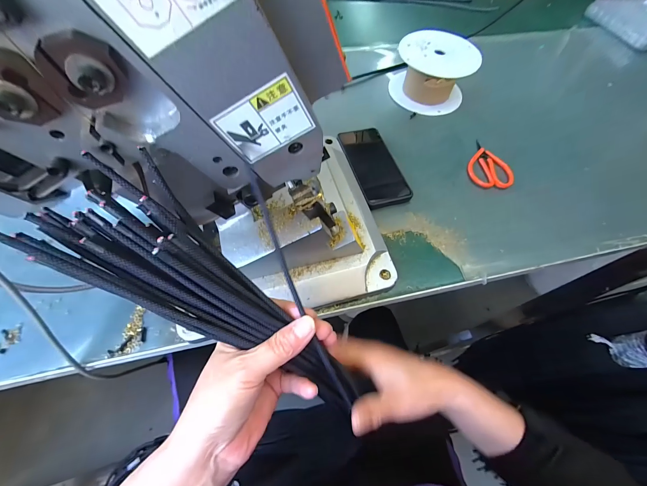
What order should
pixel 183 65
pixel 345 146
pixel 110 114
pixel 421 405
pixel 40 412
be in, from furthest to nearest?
pixel 40 412, pixel 345 146, pixel 421 405, pixel 110 114, pixel 183 65

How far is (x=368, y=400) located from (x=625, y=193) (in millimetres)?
1035

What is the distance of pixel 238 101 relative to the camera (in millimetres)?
152

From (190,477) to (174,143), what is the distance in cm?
19.9

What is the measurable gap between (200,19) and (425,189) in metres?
0.407

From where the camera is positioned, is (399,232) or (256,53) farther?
(399,232)

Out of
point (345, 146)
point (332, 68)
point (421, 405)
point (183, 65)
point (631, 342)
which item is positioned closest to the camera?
point (183, 65)

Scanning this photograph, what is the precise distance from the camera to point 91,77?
12.4 centimetres

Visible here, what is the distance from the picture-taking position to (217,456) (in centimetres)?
17.7

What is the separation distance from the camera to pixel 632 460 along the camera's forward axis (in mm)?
423

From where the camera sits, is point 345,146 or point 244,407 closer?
point 244,407

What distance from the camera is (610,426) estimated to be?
0.449 m

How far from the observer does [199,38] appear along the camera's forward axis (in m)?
0.122

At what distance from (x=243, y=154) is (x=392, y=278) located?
255 millimetres

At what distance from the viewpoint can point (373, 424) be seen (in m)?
0.226

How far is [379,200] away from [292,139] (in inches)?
10.54

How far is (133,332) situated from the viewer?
33.1cm

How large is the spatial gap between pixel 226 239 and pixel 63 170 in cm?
16.7

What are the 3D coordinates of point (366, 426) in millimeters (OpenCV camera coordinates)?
(33, 144, 221)

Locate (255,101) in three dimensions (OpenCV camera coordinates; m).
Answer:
(-0.037, -0.077, 0.155)

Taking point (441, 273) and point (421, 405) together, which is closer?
point (421, 405)

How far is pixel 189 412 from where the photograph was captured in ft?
0.601

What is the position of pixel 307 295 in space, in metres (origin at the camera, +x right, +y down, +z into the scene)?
(-0.020, 0.063, 0.340)
